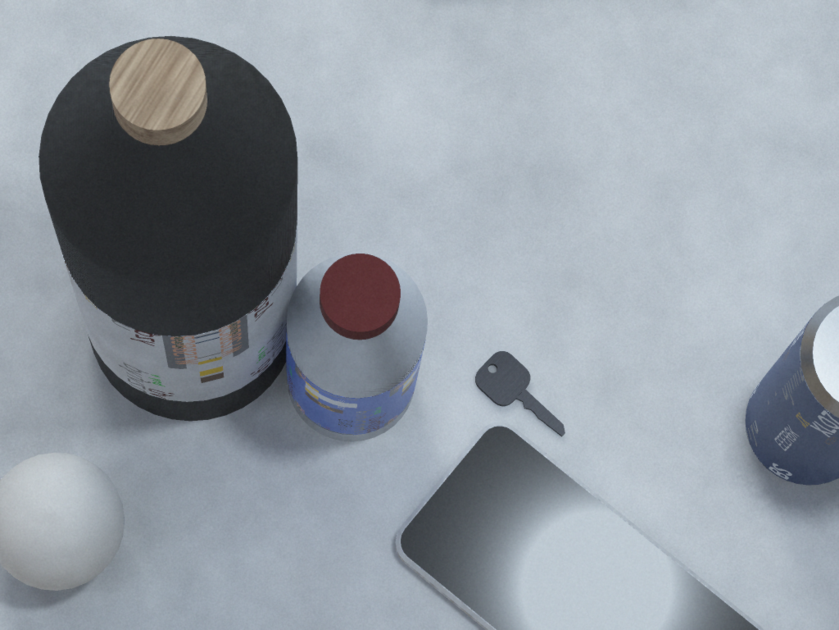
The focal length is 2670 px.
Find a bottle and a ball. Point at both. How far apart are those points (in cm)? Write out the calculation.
Bottle: pixel (354, 345), depth ≈ 100.6 cm
Ball: pixel (58, 521), depth ≈ 105.8 cm
Gap across the image ≈ 13.7 cm
Depth gap = 105.8 − 100.6 = 5.2 cm
Distance = √(gap across the image² + depth gap²) = √(13.7² + 5.2²) = 14.7 cm
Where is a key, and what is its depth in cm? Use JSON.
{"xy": [513, 387], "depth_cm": 113.3}
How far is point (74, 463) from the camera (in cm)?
107.5
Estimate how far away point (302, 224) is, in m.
1.149
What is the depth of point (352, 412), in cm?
106.8
